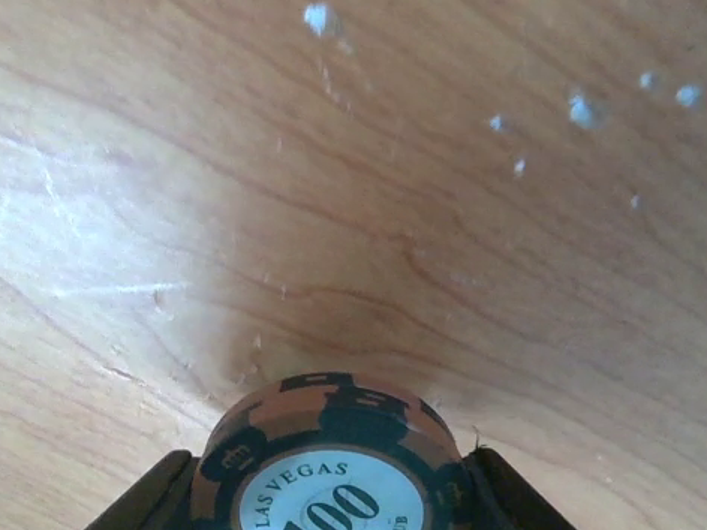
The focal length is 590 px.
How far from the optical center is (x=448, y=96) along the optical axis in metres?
0.09

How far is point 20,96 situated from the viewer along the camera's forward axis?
87mm

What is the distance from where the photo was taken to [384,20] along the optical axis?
8.4 centimetres

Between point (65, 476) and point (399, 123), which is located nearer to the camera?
point (399, 123)

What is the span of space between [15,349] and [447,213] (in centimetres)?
8.0

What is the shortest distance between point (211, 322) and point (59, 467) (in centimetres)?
4.7

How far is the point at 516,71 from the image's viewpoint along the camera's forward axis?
0.284 ft

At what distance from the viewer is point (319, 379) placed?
0.267 ft

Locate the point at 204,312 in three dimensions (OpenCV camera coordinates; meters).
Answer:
(-0.026, 0.008, 0.101)

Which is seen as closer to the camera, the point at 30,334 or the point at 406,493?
the point at 406,493

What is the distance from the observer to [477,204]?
9.4 centimetres

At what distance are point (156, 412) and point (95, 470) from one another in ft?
0.07

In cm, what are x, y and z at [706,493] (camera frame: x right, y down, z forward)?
(6.9, 4.5, 11.7)

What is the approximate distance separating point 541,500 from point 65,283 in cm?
8.1

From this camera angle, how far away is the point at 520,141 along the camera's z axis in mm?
91

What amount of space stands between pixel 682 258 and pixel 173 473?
8.6 centimetres

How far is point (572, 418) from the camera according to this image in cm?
11.0

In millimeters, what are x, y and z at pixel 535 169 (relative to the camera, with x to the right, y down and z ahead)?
(28, -15, 92)

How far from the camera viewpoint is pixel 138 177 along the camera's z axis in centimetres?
9.2

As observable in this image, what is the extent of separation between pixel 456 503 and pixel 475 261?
38 millimetres

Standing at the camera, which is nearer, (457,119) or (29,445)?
(457,119)
